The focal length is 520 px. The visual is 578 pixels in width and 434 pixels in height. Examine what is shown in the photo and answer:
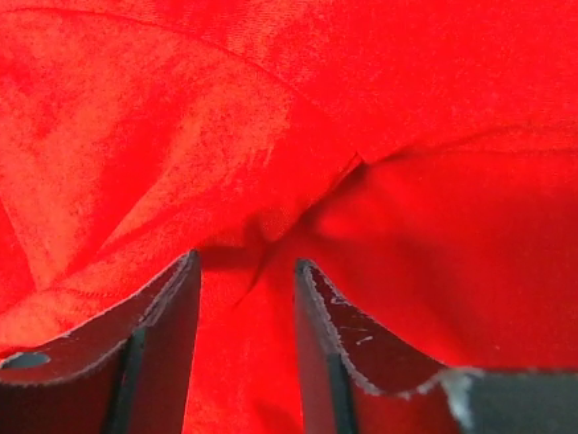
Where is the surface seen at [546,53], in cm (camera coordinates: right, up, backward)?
(5.9, 3.8, -12.0)

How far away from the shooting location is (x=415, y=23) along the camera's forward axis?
0.129m

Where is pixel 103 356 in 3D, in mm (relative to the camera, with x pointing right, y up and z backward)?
(-28, -21, -76)

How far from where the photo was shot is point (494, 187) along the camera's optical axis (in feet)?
0.448

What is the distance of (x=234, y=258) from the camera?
0.549 ft

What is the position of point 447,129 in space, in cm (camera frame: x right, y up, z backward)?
(4.0, 2.2, -13.3)

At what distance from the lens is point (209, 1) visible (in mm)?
152

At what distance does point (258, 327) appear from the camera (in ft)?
0.589

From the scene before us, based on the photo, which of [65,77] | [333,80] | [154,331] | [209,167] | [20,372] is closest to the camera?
[20,372]

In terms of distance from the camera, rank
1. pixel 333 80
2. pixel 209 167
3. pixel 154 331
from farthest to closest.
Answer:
pixel 209 167 → pixel 333 80 → pixel 154 331

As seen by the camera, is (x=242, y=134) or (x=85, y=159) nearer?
(x=242, y=134)

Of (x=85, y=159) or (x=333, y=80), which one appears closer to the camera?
(x=333, y=80)

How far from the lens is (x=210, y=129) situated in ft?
0.534

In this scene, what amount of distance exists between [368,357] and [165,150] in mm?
118

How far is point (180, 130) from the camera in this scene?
170mm

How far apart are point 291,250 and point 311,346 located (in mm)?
73

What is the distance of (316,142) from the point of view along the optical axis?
149 mm

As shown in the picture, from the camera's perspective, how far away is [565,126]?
0.122 meters

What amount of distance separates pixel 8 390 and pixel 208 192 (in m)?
0.122

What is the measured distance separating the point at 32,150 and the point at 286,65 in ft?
0.387

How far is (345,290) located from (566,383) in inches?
5.19

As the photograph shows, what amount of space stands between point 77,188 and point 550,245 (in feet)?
0.530

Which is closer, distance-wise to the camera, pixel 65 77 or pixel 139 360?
pixel 139 360
